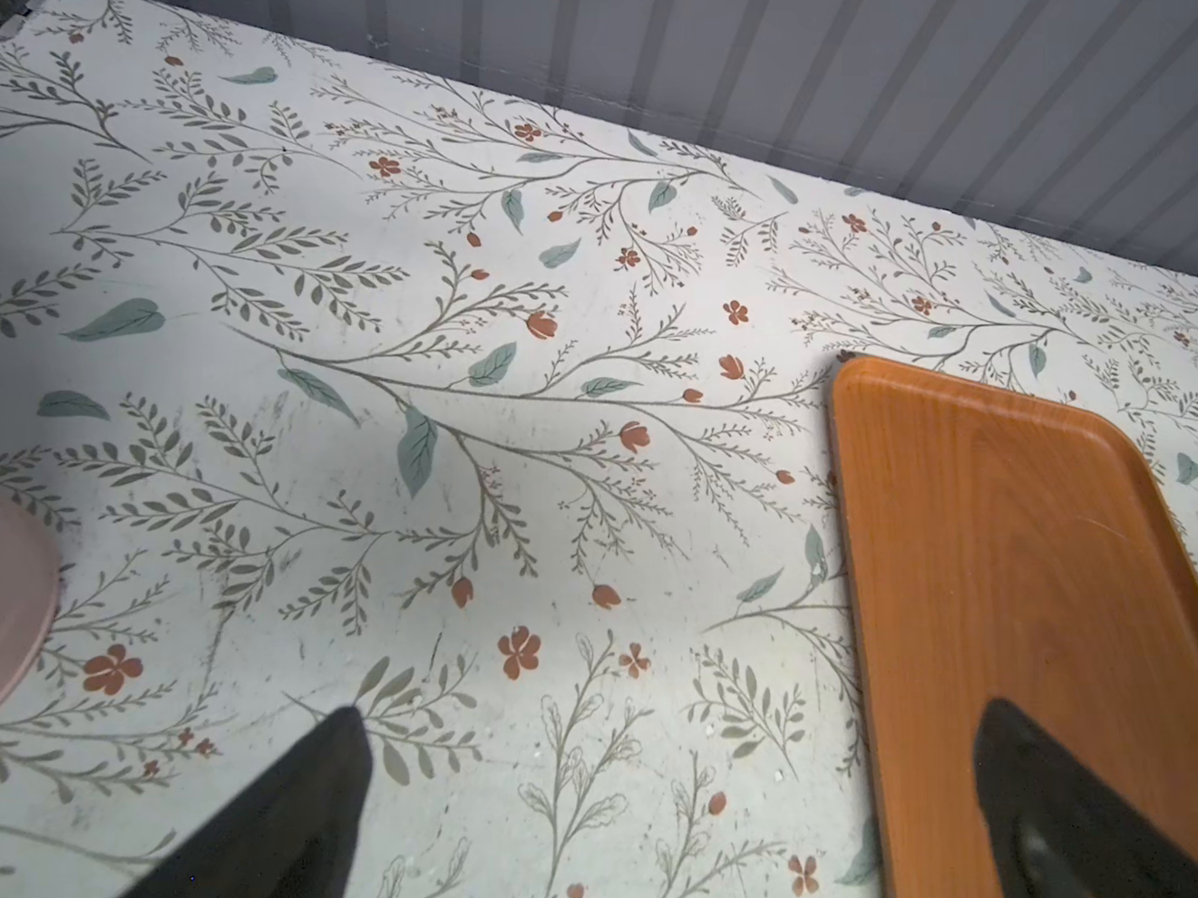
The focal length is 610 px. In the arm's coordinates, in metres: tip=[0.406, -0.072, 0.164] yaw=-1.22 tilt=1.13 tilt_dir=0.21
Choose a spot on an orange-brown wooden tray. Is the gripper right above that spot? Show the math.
Orange-brown wooden tray: at (1021, 574)
Going straight down, the gripper lands at: (539, 809)
Error right in the image ≈ 0.235 m
Error up in the image ≈ 0.099 m
Image right, in the arm's axes = (cos(yaw), sin(yaw)) = (cos(-1.22), sin(-1.22)) = (0.344, -0.939)
Image up, in the arm's axes = (-sin(yaw), cos(yaw)) = (0.939, 0.344)
Move = error right × image right + error up × image up = 0.235 × (0.344, -0.939) + 0.099 × (0.939, 0.344) = (0.174, -0.187) m
Goal = tip + move = (0.406, -0.072) + (0.174, -0.187) = (0.580, -0.259) m
Length of the move = √(0.174² + (-0.187)²) = 0.255 m
Lined up (within 0.02 m)? 0.255 ≥ 0.02, so no
